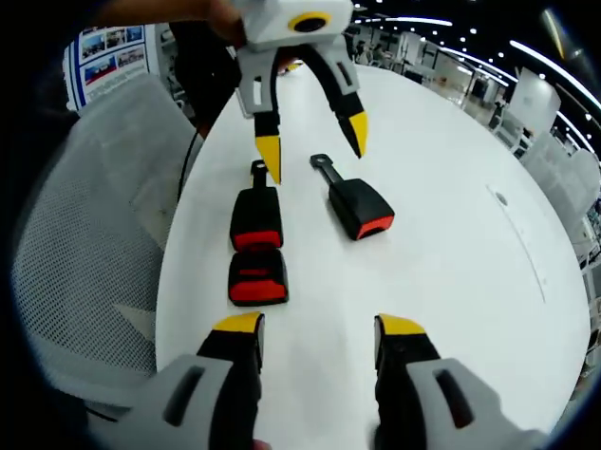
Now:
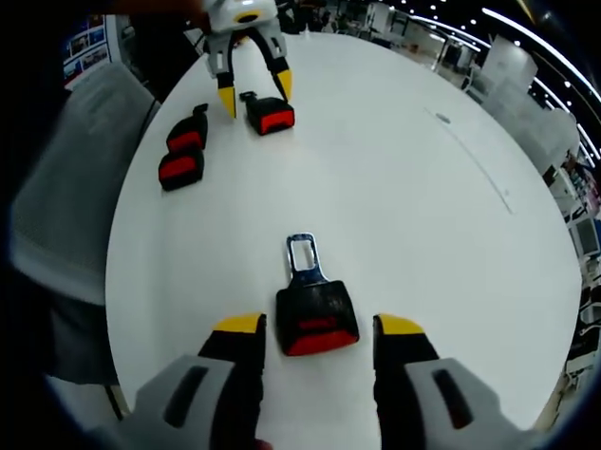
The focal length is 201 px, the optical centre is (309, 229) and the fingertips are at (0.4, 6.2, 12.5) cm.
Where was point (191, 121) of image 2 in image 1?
[257, 196]
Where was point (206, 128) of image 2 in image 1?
[279, 212]
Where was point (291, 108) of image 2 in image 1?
[392, 210]
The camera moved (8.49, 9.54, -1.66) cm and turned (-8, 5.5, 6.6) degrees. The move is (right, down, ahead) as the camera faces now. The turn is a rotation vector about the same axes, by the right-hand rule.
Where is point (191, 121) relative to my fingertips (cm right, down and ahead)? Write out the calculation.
Same point in image 1: (257, 196)
Lens distortion: too large to triangulate
Depth by eye ≈ 20.1 cm
Right of the camera ≈ -15.4 cm
Down from the camera ≈ -14.0 cm
Offset = (right, down, depth) − fingertips = (-15.4, -14.0, 20.1) − (0.4, 6.2, 12.5) = (-15.8, -20.2, 7.6) cm
Is that point where the fingertips would close? no
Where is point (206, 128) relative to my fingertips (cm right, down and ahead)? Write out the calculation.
Same point in image 1: (279, 212)
Lens distortion: too large to triangulate
Depth by eye ≈ 22.3 cm
Right of the camera ≈ -14.0 cm
Down from the camera ≈ -13.7 cm
Offset = (right, down, depth) − fingertips = (-14.0, -13.7, 22.3) − (0.4, 6.2, 12.5) = (-14.4, -19.9, 9.8) cm
Is that point where the fingertips would close? no
